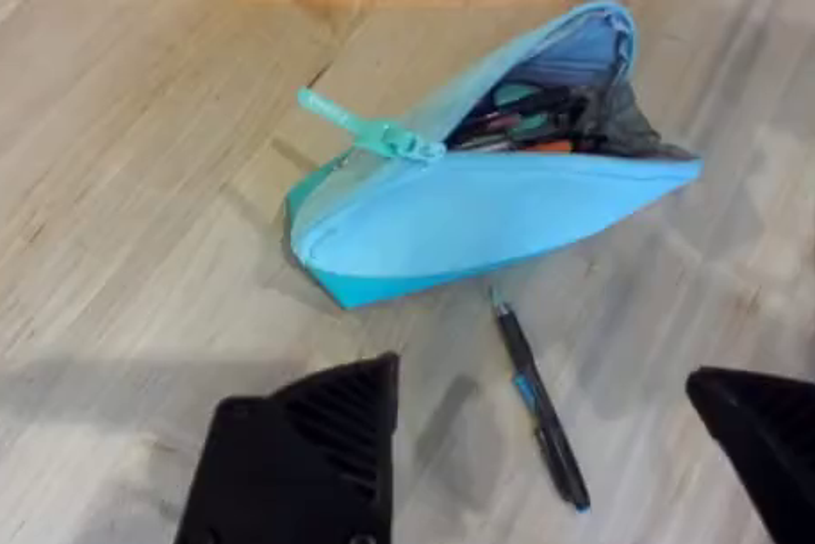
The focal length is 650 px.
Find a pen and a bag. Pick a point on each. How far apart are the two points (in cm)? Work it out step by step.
Pen: pixel (560, 462), depth: about 38.9 cm
Bag: pixel (418, 213), depth: about 31.7 cm
Difference across the image: about 16.2 cm
Depth difference = 38.9 - 31.7 = 7.2 cm
Total distance = sqrt(difference across the image^2 + depth difference^2) = sqrt(16.2^2 + 7.2^2) = 17.7 cm
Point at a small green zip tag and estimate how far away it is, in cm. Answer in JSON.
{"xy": [382, 136], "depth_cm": 29.2}
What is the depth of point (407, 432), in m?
0.369
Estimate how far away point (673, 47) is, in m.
0.491
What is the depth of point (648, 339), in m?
0.436
